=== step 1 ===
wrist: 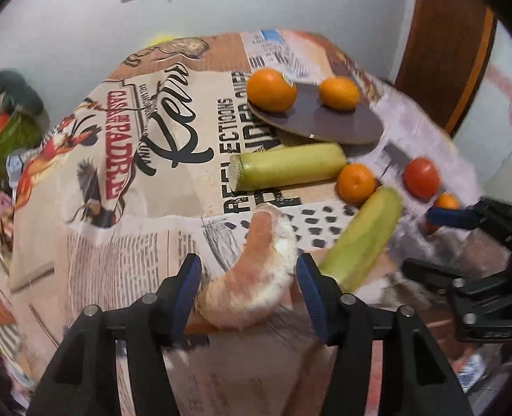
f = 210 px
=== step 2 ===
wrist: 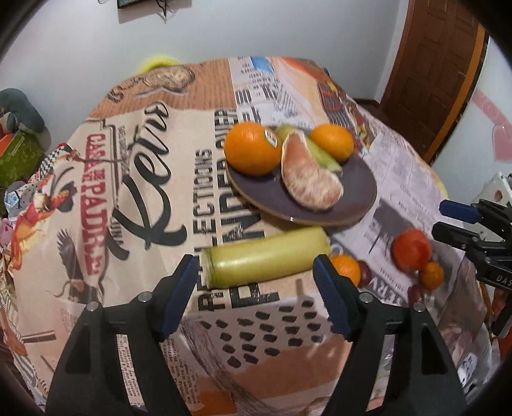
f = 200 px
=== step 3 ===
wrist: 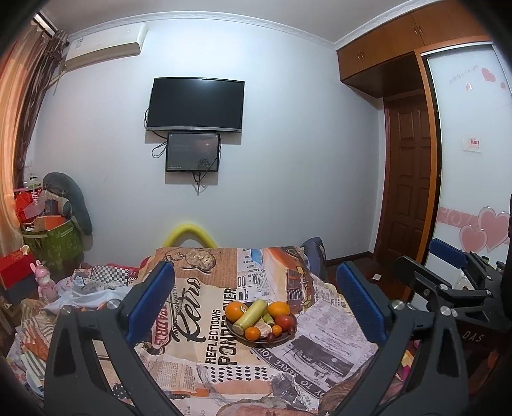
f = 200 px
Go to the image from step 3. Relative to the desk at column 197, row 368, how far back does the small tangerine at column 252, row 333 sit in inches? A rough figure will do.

3 inches

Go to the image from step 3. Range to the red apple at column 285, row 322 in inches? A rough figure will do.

17 inches

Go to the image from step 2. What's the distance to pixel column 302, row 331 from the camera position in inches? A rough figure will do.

5 inches

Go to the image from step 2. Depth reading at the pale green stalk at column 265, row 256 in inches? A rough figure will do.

6 inches

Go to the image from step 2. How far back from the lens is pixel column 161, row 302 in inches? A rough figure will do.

3 inches

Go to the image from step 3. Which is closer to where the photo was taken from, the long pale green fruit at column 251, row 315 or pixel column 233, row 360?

pixel column 233, row 360

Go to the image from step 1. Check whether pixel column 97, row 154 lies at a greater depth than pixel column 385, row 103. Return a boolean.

false

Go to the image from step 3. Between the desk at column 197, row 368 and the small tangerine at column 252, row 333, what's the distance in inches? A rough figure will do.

6 inches

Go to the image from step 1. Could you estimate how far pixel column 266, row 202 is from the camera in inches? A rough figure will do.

8 inches

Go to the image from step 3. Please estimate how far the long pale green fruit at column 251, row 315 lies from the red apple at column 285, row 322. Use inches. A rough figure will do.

4 inches

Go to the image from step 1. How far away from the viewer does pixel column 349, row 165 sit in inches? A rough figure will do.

7 inches

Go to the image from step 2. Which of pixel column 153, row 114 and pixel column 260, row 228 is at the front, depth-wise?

pixel column 260, row 228

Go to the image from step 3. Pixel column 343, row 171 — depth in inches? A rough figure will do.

73 inches

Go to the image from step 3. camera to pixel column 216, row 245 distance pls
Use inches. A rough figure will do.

62 inches

